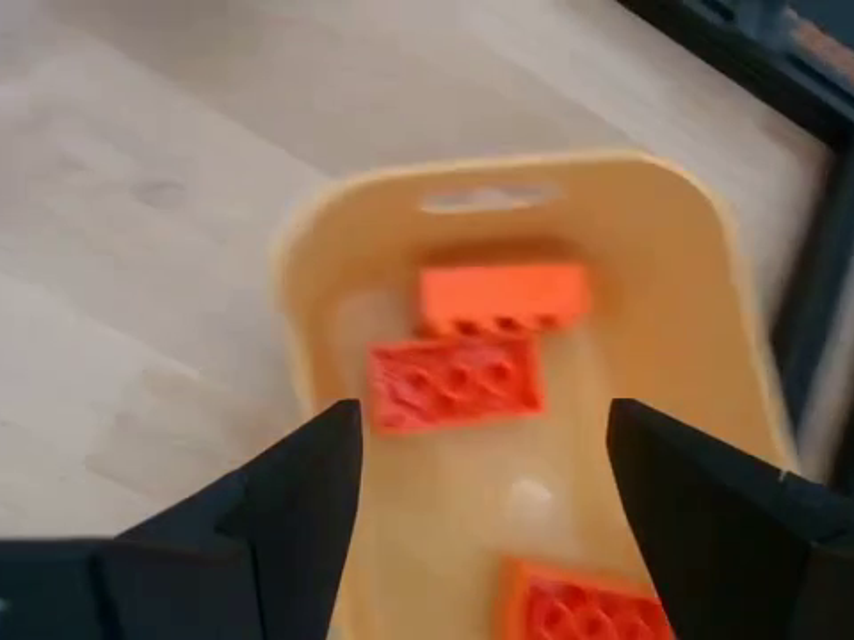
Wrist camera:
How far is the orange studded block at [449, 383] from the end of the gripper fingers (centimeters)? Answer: 9.3
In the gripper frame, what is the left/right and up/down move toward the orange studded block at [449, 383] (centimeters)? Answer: 0.4 to the left, then 3.5 down
